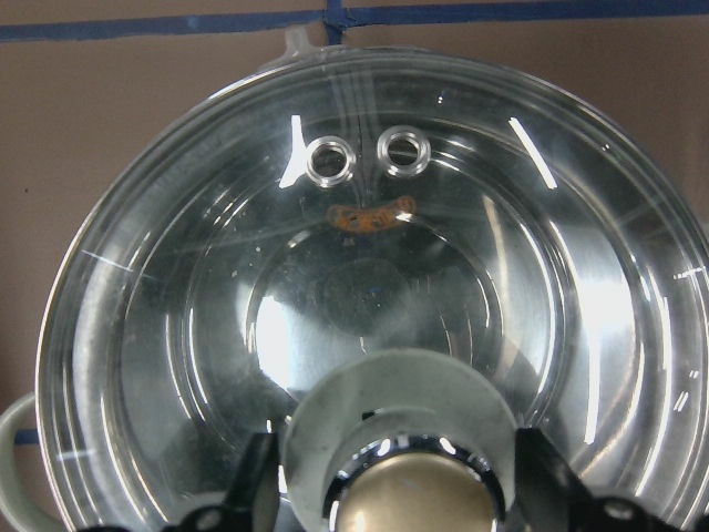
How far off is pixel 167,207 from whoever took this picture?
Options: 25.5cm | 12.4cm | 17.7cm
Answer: 17.7cm
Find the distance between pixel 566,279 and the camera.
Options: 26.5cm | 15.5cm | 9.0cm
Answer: 26.5cm
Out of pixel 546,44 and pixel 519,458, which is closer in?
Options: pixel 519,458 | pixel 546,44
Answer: pixel 519,458
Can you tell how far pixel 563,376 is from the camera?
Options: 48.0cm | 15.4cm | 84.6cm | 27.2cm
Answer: 27.2cm
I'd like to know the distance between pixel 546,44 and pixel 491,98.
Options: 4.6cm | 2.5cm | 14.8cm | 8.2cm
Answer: 14.8cm
